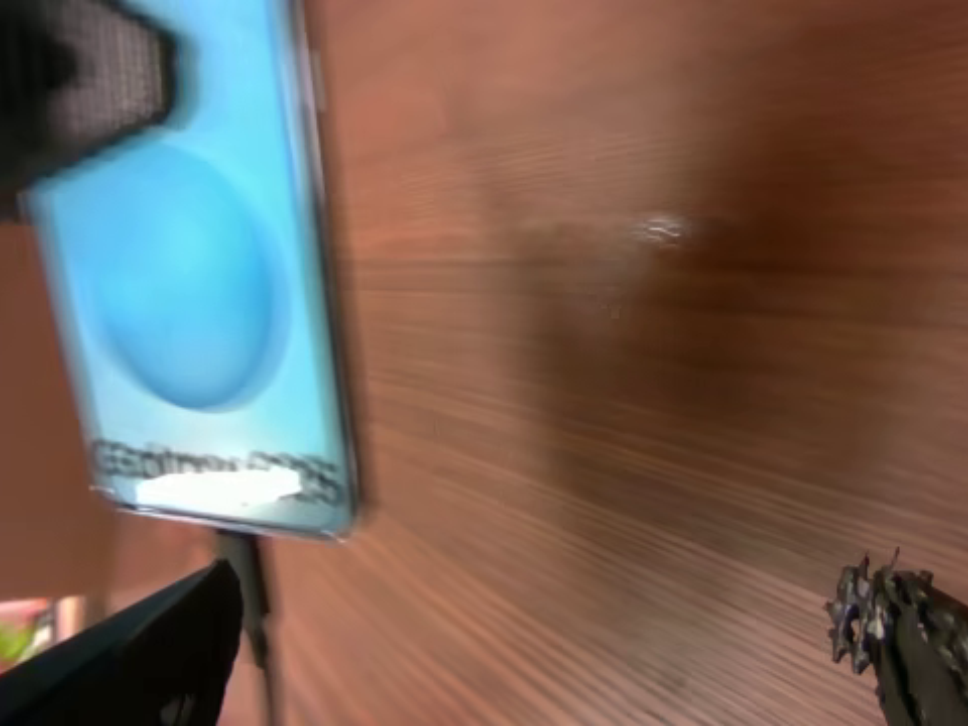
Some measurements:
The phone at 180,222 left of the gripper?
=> yes
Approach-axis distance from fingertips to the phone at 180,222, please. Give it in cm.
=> 4.6
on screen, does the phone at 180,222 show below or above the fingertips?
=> above
